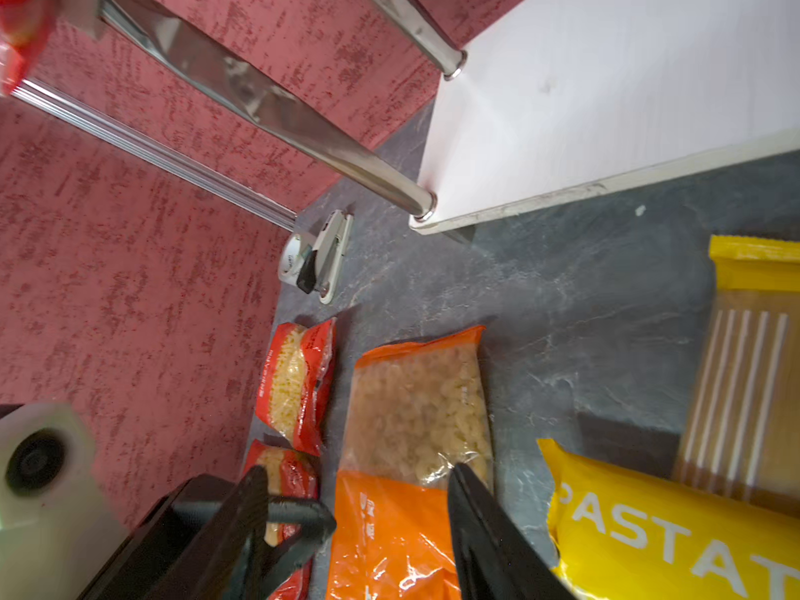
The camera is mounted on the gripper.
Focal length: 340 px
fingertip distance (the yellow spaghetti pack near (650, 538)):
15.9 centimetres
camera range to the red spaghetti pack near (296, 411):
49.1 centimetres
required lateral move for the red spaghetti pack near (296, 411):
Left
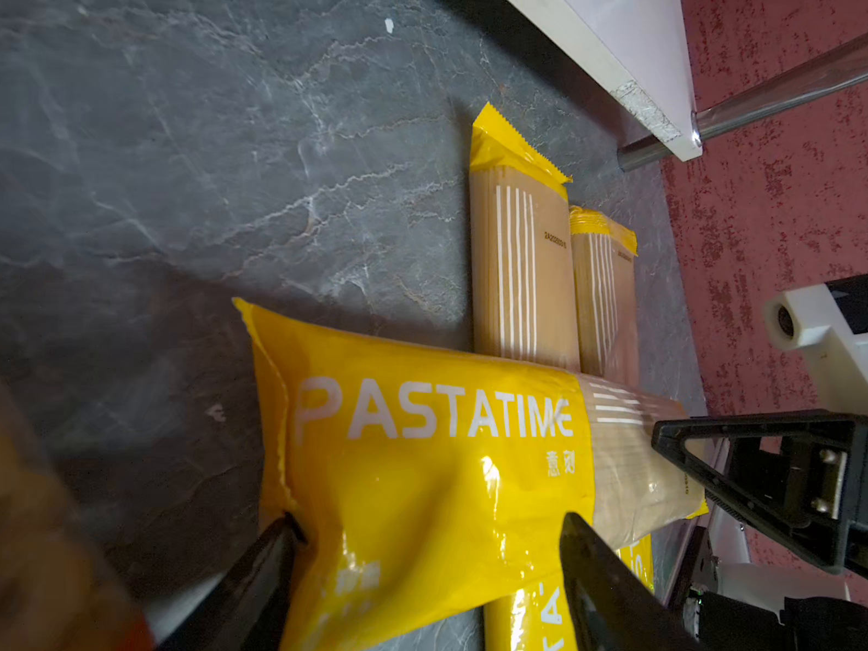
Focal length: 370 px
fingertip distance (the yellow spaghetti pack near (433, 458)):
1.9 centimetres
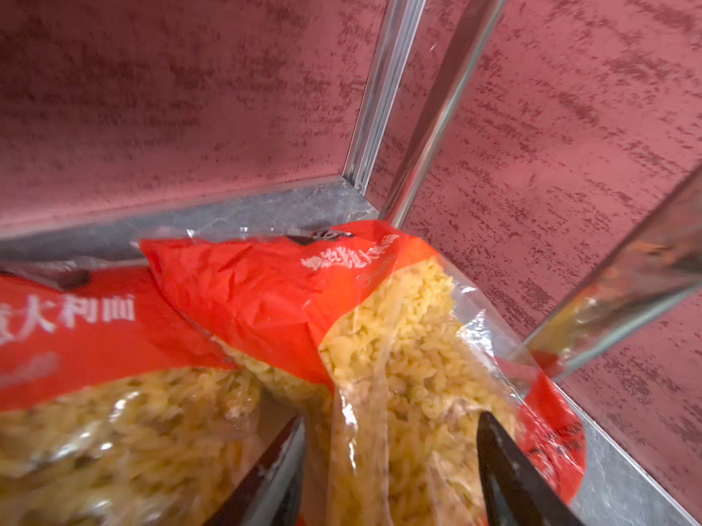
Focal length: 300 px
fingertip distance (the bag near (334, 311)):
5.0 centimetres
